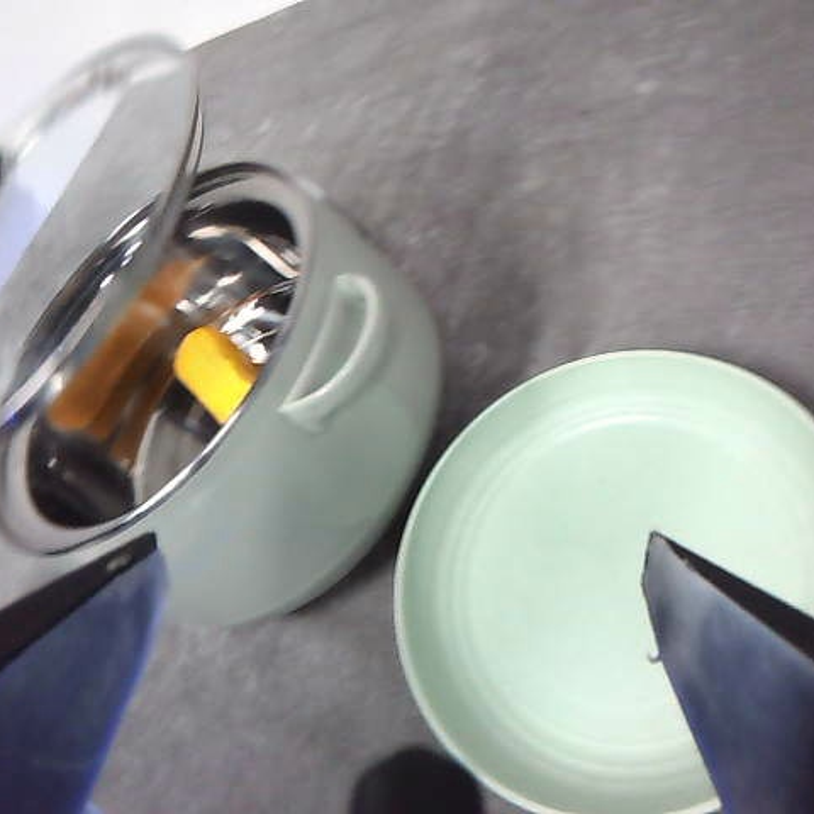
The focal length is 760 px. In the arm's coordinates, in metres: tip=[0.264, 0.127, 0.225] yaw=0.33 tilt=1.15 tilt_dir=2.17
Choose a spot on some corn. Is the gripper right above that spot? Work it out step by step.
Corn: pixel (214, 372)
Where the gripper would land: (701, 810)
Gap right in the image ~ -0.195 m
Gap up in the image ~ 0.227 m
Image right, in the arm's axes = (cos(yaw), sin(yaw)) = (cos(0.33), sin(0.33)) = (0.946, 0.324)
Image up, in the arm's axes = (-sin(yaw), cos(yaw)) = (-0.324, 0.946)
Move = gap right * image right + gap up * image up = -0.195 * (0.946, 0.324) + 0.227 * (-0.324, 0.946) = (-0.258, 0.152) m
Goal = tip + move = (0.264, 0.127) + (-0.258, 0.152) = (0.006, 0.279) m
Distance to move = sqrt((-0.258)**2 + 0.152**2) = 0.299 m
Lined up (within 0.02 m)? 0.299 >= 0.02, so no
